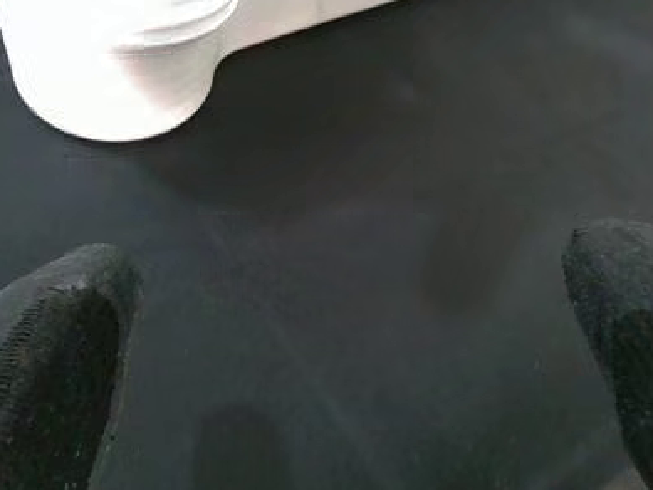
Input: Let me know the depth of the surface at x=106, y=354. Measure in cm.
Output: ~8.5 centimetres
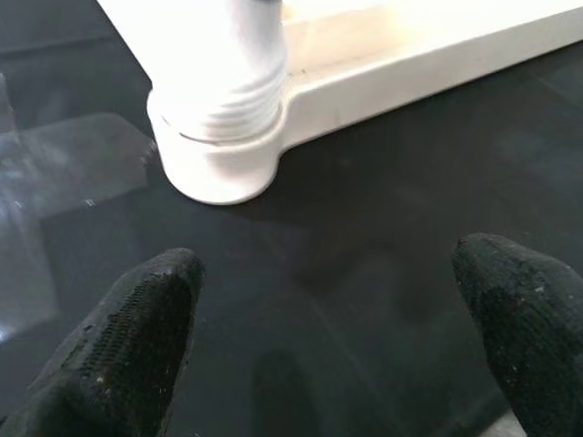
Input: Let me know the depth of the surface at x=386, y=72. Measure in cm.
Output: ~21.5 centimetres
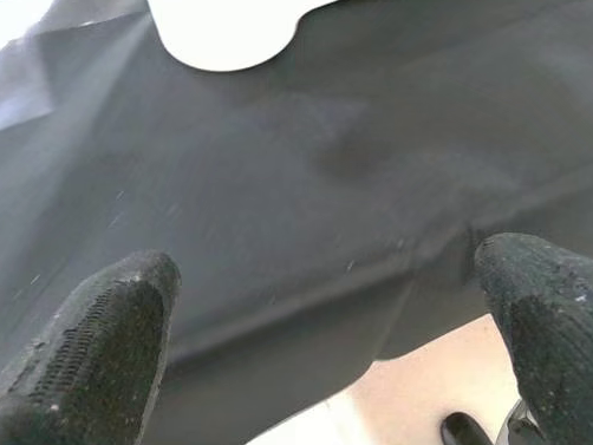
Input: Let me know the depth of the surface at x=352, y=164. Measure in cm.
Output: ~18.1 centimetres
